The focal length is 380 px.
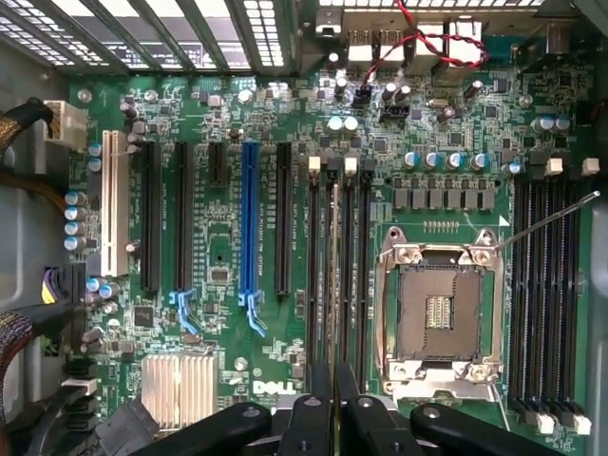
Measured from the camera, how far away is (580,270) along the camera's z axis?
0.745 ft

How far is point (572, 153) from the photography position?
0.227 meters

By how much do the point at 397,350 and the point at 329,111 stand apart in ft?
0.502

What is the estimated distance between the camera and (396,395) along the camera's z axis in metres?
0.218

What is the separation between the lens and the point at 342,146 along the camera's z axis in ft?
0.758

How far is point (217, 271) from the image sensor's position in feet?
0.764

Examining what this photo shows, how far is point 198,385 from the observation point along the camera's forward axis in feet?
0.752

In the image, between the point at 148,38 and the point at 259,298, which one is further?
the point at 259,298

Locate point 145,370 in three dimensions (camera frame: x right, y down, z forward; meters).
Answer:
(-0.095, 0.084, 0.225)

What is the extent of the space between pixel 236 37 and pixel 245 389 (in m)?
0.203

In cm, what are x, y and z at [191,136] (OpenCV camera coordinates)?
(-7.0, -6.0, 23.3)

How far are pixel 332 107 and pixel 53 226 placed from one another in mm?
187

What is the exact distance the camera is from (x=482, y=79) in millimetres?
228

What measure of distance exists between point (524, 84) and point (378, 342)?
183 millimetres

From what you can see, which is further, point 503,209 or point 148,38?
point 503,209

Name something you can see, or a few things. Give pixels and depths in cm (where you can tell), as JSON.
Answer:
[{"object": "ram", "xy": [332, 285]}, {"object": "processor socket", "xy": [439, 309], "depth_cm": 23.0}]

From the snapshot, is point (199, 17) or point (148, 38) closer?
point (199, 17)

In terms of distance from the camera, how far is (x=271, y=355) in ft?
0.767
